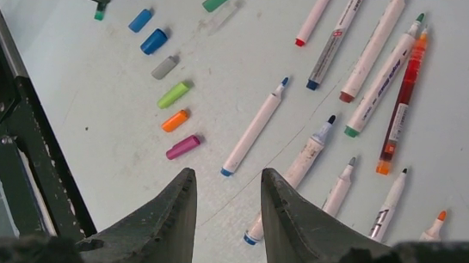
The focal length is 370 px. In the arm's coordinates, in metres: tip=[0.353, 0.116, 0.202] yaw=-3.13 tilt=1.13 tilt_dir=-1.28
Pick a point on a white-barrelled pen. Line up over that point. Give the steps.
White-barrelled pen: at (339, 191)
Going straight down, the gripper lands at: (342, 185)
Offset right in the picture ~ -0.003 m
Offset up in the picture ~ -0.005 m
Picture right, in the arm's axes = (cos(yaw), sin(yaw)) = (cos(-3.13), sin(-3.13)) = (-1.000, -0.012)
Picture up, in the arm's axes = (-sin(yaw), cos(yaw)) = (0.012, -1.000)
Move = offset right * picture right + offset up * picture up = -0.003 * (-1.000, -0.012) + (-0.005) * (0.012, -1.000) = (0.003, 0.005) m
Goal = tip + move = (0.353, 0.116) + (0.003, 0.005) = (0.356, 0.121) m
Length of the move = sqrt(0.003**2 + 0.005**2) = 0.006 m
Lined up before moving (within 0.02 m)? 0.006 < 0.02, so yes
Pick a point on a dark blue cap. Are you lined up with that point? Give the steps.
Dark blue cap: at (157, 40)
Going straight down, the gripper lands at: (342, 185)
Offset right in the picture ~ -0.200 m
Offset up in the picture ~ 0.169 m
Picture right, in the arm's axes = (cos(yaw), sin(yaw)) = (cos(-3.13), sin(-3.13)) = (-1.000, -0.012)
Picture up, in the arm's axes = (-sin(yaw), cos(yaw)) = (0.012, -1.000)
Move = offset right * picture right + offset up * picture up = -0.200 * (-1.000, -0.012) + 0.169 * (0.012, -1.000) = (0.202, -0.167) m
Goal = tip + move = (0.353, 0.116) + (0.202, -0.167) = (0.555, -0.051) m
Length of the move = sqrt(0.202**2 + (-0.167)**2) = 0.262 m
Lined up (within 0.02 m)? 0.262 >= 0.02, so no
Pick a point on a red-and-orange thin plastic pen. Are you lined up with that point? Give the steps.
Red-and-orange thin plastic pen: at (420, 45)
Going straight down, the gripper lands at: (342, 185)
Offset right in the picture ~ 0.067 m
Offset up in the picture ~ 0.106 m
Picture right, in the arm's axes = (cos(yaw), sin(yaw)) = (cos(-3.13), sin(-3.13)) = (-1.000, -0.012)
Picture up, in the arm's axes = (-sin(yaw), cos(yaw)) = (0.012, -1.000)
Move = offset right * picture right + offset up * picture up = 0.067 * (-1.000, -0.012) + 0.106 * (0.012, -1.000) = (-0.066, -0.107) m
Goal = tip + move = (0.353, 0.116) + (-0.066, -0.107) = (0.287, 0.009) m
Length of the move = sqrt((-0.066)**2 + (-0.107)**2) = 0.126 m
Lined up (within 0.02 m)? 0.126 >= 0.02, so no
